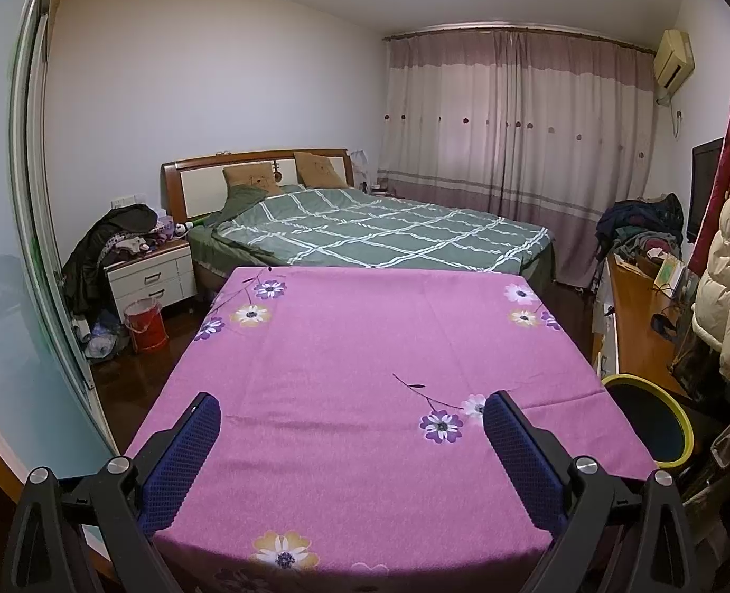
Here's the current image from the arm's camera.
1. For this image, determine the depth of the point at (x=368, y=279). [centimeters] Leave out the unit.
65.3
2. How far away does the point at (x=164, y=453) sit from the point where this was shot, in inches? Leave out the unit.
2.8
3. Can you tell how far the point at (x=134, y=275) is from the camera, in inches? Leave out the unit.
62.1
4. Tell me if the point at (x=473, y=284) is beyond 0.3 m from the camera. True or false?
True.
